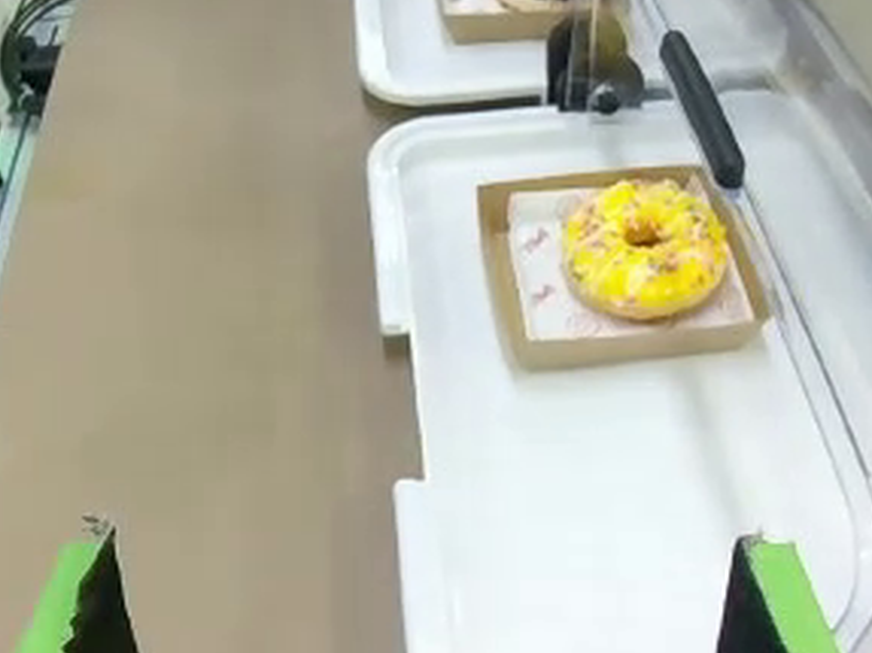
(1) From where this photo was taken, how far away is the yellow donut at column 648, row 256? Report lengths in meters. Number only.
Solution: 0.599
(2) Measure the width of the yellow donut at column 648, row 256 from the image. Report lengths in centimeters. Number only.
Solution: 9.1
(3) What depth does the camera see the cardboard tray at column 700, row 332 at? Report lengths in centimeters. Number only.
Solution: 57.5
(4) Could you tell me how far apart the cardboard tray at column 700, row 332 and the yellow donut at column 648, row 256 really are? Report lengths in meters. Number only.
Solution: 0.053
